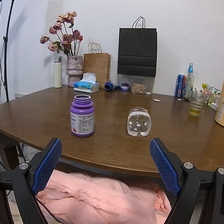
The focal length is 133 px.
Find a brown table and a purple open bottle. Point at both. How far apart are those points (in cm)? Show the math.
Brown table: pixel (112, 150), depth ~ 28.2 cm
Purple open bottle: pixel (82, 116), depth ~ 30.9 cm
Offset in the image plane ~ 10.2 cm
Depth offset = 30.9 - 28.2 = 2.7 cm
Distance = sqrt(offset in the image plane**2 + depth offset**2) = sqrt(10.2**2 + 2.7**2) = 10.6 cm
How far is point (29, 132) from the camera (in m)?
0.318
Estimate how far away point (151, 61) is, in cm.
75.0
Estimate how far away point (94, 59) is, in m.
0.926
